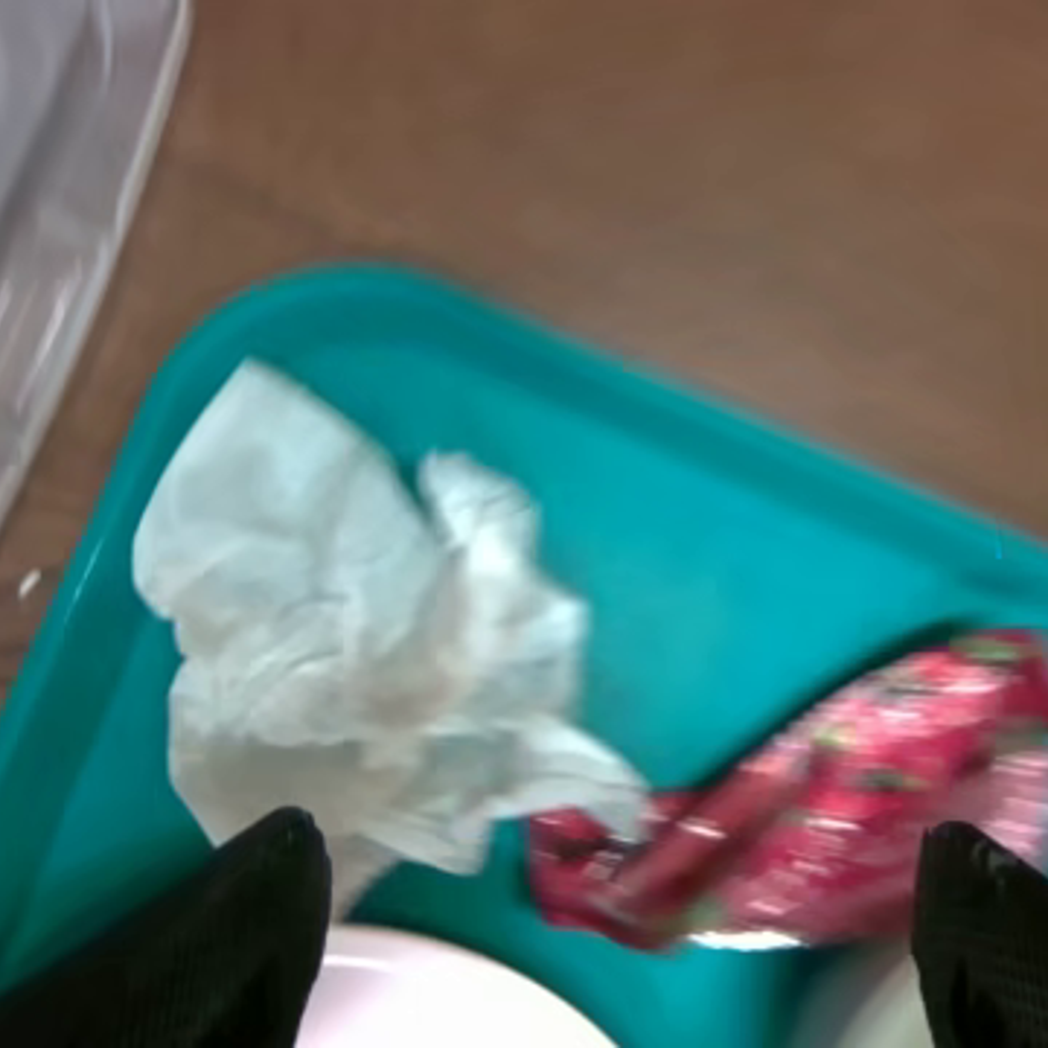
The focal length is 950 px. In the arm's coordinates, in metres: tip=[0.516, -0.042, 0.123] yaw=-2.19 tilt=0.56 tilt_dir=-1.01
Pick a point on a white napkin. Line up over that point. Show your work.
White napkin: pixel (379, 636)
Spot straight below the gripper: (505, 718)
Offset right in the picture ~ -0.026 m
Offset up in the picture ~ 0.016 m
Picture right, in the arm's axes = (cos(yaw), sin(yaw)) = (cos(-2.19), sin(-2.19)) = (-0.580, -0.814)
Picture up, in the arm's axes = (-sin(yaw), cos(yaw)) = (0.814, -0.580)
Move = offset right * picture right + offset up * picture up = -0.026 * (-0.580, -0.814) + 0.016 * (0.814, -0.580) = (0.028, 0.012) m
Target = tip + move = (0.516, -0.042) + (0.028, 0.012) = (0.544, -0.030) m
Distance to move = sqrt(0.028**2 + 0.012**2) = 0.030 m
Lined up before moving (within 0.02 m)? 0.030 >= 0.02, so no
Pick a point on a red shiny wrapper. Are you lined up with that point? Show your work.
Red shiny wrapper: pixel (769, 863)
Spot straight below the gripper: (505, 718)
Offset right in the picture ~ 0.060 m
Offset up in the picture ~ -0.034 m
Picture right, in the arm's axes = (cos(yaw), sin(yaw)) = (cos(-2.19), sin(-2.19)) = (-0.580, -0.814)
Picture up, in the arm's axes = (-sin(yaw), cos(yaw)) = (0.814, -0.580)
Move = offset right * picture right + offset up * picture up = 0.060 * (-0.580, -0.814) + (-0.034) * (0.814, -0.580) = (-0.062, -0.029) m
Target = tip + move = (0.516, -0.042) + (-0.062, -0.029) = (0.454, -0.071) m
Distance to move = sqrt((-0.062)**2 + (-0.029)**2) = 0.068 m
Lined up (within 0.02 m)? 0.068 >= 0.02, so no
